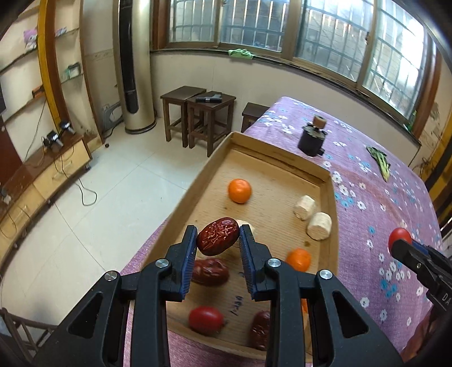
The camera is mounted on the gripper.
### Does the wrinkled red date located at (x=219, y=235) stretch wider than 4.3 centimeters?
No.

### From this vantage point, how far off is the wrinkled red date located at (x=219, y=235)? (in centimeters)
11.0 centimeters.

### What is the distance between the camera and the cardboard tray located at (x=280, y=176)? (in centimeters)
29.4 centimeters.

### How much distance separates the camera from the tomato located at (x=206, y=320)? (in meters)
0.121 meters.

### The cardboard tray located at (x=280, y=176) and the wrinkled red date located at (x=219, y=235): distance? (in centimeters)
21.9 centimeters.

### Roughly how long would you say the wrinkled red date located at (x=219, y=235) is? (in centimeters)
3.1 centimeters.

